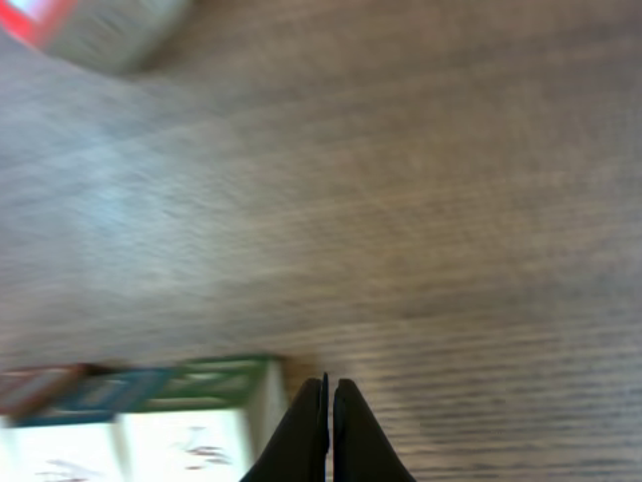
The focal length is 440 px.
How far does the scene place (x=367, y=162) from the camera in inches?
4.39

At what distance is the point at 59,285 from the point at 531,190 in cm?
13.5

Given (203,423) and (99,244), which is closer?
(203,423)

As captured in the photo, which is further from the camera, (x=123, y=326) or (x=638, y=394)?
(x=123, y=326)

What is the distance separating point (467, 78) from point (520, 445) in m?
0.10

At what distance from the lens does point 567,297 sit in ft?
0.36

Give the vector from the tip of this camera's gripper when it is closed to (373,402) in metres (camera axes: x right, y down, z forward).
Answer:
(0.013, 0.010, 0.025)

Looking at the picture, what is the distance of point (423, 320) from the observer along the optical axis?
0.377 feet

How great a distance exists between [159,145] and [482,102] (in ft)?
0.28

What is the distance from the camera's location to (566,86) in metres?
0.10

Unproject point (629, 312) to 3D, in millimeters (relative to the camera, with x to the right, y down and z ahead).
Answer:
(78, 18, 107)

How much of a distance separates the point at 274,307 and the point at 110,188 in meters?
0.06

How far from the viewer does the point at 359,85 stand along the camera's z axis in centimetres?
10.9

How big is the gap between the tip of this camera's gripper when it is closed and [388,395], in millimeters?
31

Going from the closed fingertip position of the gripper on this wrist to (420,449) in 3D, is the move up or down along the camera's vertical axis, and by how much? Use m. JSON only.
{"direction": "down", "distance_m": 0.023}

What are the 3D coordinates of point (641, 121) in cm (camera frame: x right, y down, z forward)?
(7.6, -2.8, 10.0)

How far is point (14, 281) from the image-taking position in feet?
0.44

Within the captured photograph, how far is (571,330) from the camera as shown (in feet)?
0.36

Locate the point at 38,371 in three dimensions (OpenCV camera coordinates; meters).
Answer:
(-0.087, 0.040, 0.134)

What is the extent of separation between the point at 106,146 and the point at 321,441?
9.9 centimetres

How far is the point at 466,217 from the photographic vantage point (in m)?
0.11

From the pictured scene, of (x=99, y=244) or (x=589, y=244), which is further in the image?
(x=99, y=244)

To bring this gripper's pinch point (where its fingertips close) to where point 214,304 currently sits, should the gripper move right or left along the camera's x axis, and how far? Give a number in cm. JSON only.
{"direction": "left", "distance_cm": 3.2}

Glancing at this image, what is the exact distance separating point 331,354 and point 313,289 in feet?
0.06

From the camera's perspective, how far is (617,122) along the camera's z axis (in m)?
0.10
